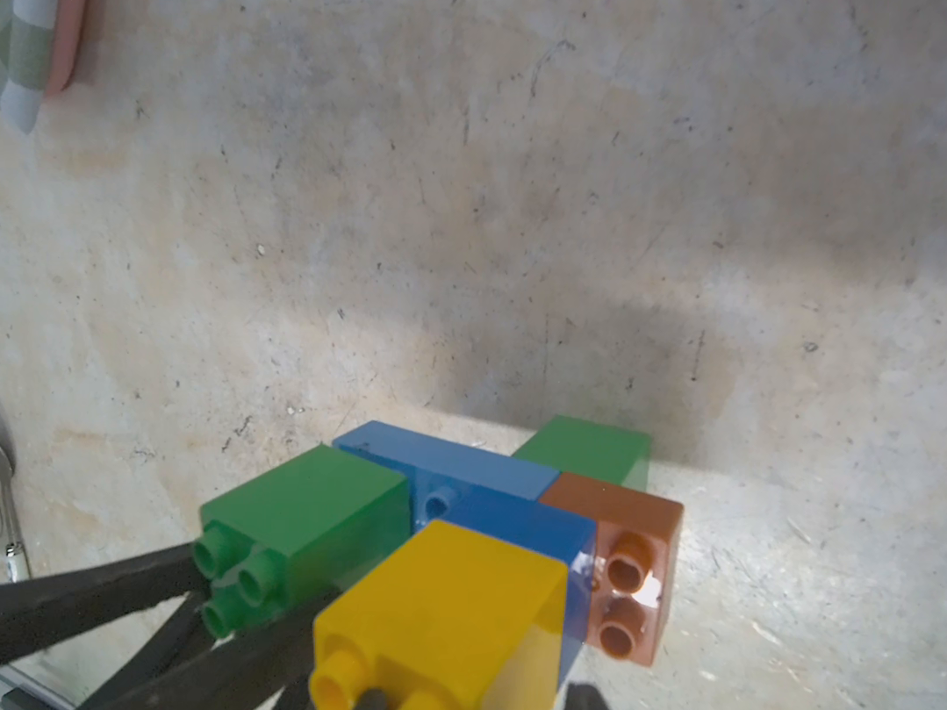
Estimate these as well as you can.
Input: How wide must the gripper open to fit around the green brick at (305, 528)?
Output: approximately 29 mm
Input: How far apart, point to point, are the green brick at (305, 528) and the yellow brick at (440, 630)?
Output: approximately 42 mm
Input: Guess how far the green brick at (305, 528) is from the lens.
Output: approximately 121 mm
